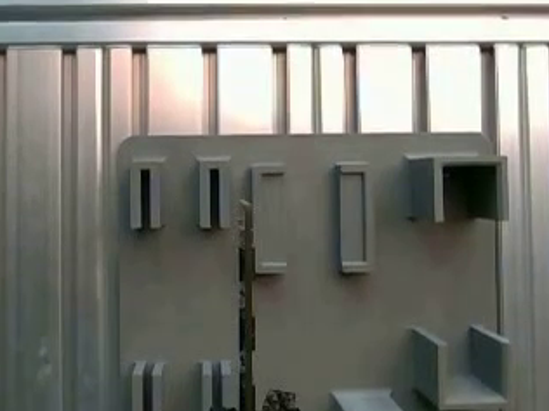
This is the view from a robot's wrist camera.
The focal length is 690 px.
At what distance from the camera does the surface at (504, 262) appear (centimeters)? 40.2 centimeters
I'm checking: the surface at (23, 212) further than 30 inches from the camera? No
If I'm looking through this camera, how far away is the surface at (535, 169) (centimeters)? 40.5 centimeters
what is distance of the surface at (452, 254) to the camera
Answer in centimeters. 39.5 centimeters
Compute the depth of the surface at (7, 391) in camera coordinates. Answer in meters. 0.376 meters
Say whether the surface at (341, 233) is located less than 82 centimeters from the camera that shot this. Yes
